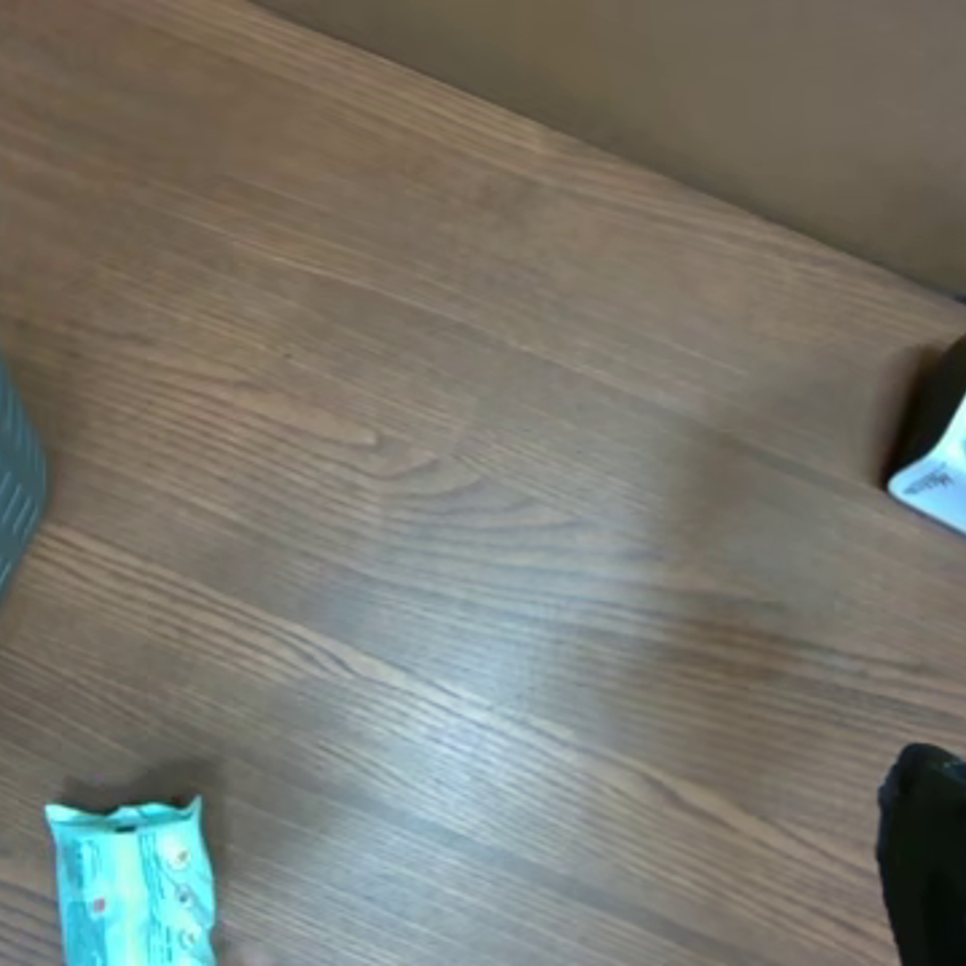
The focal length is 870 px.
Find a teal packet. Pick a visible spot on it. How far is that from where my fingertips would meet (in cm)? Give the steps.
Where the fingertips would meet: pixel (402, 795), depth ≈ 9.5 cm
Teal packet: pixel (132, 862), depth ≈ 41.1 cm
Ahead = object depth - fingertip depth = 41.1 - 9.5 = 31.6 cm
Right of the fingertips ≈ -13.1 cm
Down from the fingertips ≈ 14.4 cm
Total distance = √(ahead² + right² + down²) = √(31.6² + (-13.1)² + 14.4²) = 37.1 cm
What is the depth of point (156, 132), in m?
0.559
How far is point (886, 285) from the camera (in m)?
0.599
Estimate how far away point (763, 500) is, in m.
0.542
